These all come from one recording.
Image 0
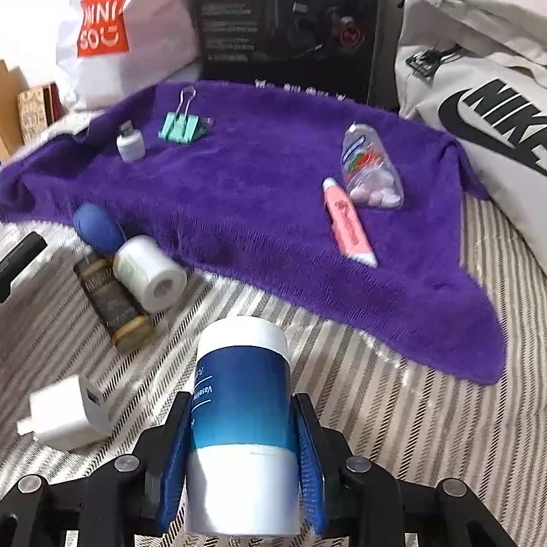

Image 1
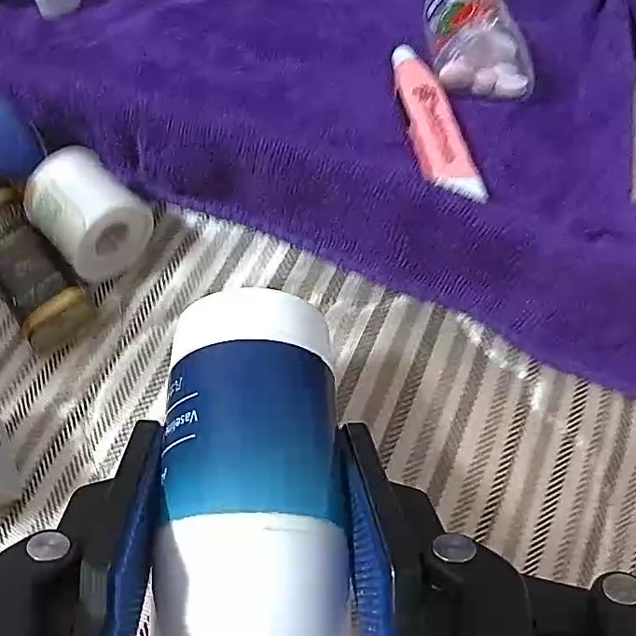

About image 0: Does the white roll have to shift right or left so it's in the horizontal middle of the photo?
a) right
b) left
a
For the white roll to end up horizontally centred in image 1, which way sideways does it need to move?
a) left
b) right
b
